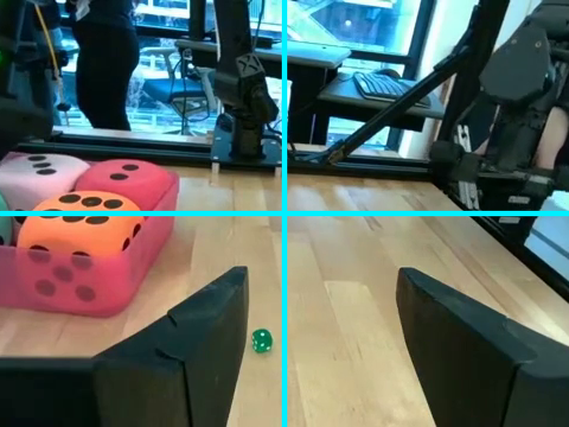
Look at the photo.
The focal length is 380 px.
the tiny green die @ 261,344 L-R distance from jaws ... Left: 30 mm.
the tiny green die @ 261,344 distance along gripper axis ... 169 mm.
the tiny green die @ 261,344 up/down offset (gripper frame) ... Down: 155 mm.
